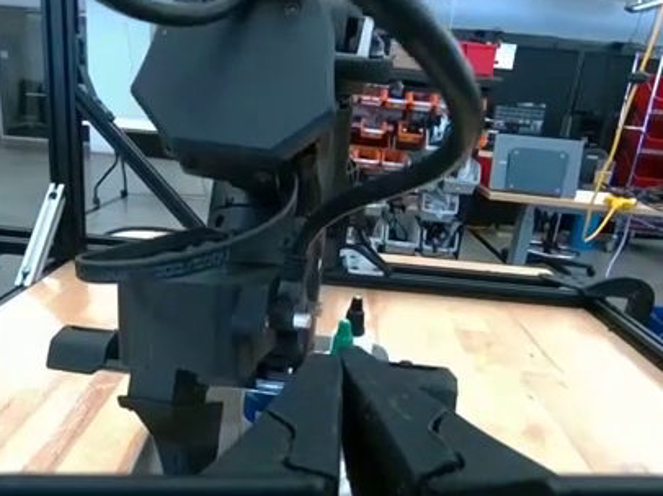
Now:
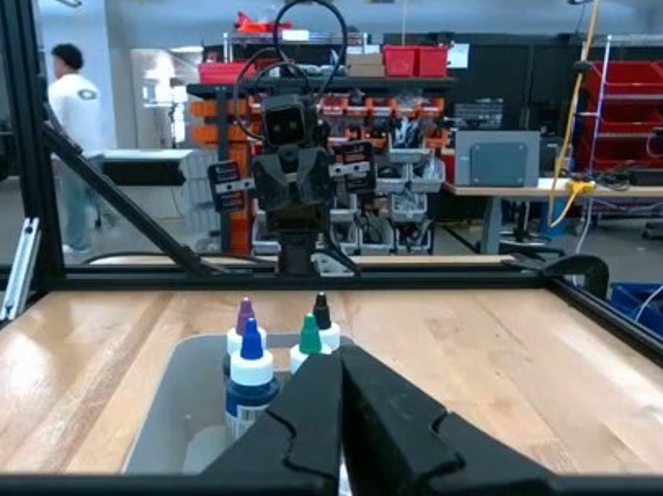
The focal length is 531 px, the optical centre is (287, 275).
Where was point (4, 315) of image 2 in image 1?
[20, 281]
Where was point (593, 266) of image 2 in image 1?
[638, 291]
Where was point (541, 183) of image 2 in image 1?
[579, 195]
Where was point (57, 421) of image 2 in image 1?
[63, 401]
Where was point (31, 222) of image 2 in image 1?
[56, 188]
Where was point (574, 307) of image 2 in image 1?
[614, 332]
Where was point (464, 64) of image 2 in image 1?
[510, 65]
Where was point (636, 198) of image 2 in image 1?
out of view
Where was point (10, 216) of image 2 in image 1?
[38, 178]
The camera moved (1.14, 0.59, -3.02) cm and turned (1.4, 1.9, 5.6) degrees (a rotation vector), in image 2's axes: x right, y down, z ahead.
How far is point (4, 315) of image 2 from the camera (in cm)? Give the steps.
In image 1: (20, 281)
Lens distortion: small
Corrected for the turn = (20, 281) rotated by (-1.4, -1.9, -5.6) degrees = (0, 322)
Disparity in y = 322 − 315 = 7 px, too small to triangulate
Depth by eye ≈ 66.7 cm
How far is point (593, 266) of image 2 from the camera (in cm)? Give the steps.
In image 1: (638, 291)
Lens distortion: small
Corrected for the turn = (638, 291) rotated by (-1.4, -1.9, -5.6) degrees = (614, 271)
Disparity in x = 614 − 593 = 21 px
Pixels from centre = 614 − 287 = 327 px
Depth = (focal length × move right − pixels from centre × move ahead) ÷ disparity = (531 × 1.14 − 327 × (-3.02)) ÷ 21 = (605.34 − (-987.54)) ÷ 21 = 1592.88 ÷ 21 = 75.9 cm
